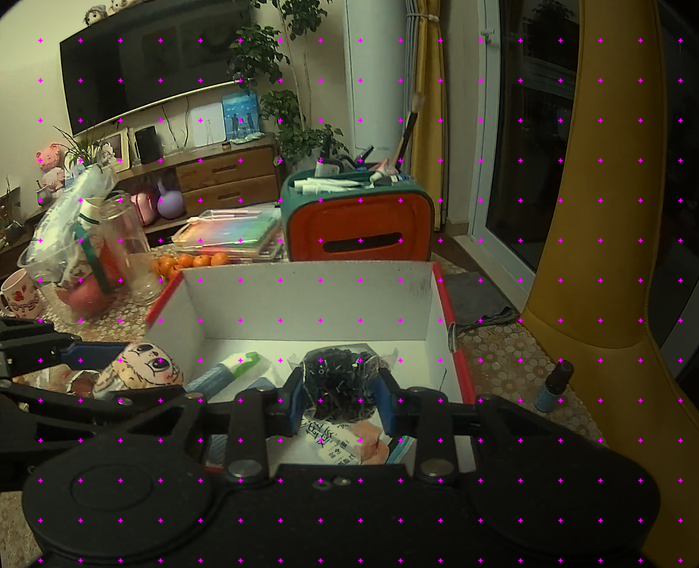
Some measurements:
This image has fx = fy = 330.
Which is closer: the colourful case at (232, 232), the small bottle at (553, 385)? That would be the small bottle.
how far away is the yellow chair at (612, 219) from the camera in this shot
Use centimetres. It's about 26.1cm away.
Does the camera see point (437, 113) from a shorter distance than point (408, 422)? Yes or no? no
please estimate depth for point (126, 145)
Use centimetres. Roughly 146.9cm from the viewpoint.
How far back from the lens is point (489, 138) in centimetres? Looks like 119.0cm.
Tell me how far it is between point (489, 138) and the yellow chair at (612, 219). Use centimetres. 115.6cm or so.
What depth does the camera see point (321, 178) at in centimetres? About 40.8cm.
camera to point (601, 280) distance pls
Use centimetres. It's about 29.2cm away.
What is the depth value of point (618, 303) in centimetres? I'd say 28.4cm.
